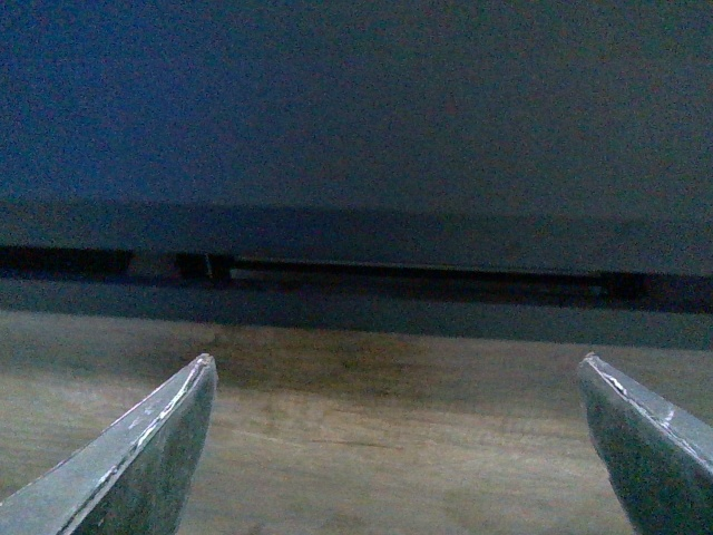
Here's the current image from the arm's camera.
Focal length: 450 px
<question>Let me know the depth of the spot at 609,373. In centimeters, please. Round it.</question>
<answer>9 cm</answer>
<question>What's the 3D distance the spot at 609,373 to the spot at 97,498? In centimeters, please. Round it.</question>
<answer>9 cm</answer>
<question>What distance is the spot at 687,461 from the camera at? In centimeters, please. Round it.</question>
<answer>7 cm</answer>
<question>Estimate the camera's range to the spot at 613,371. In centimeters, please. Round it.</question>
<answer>9 cm</answer>
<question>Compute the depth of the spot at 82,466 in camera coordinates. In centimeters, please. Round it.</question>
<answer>7 cm</answer>
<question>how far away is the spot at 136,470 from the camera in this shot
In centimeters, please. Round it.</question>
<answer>7 cm</answer>
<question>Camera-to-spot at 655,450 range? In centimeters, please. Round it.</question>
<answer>8 cm</answer>
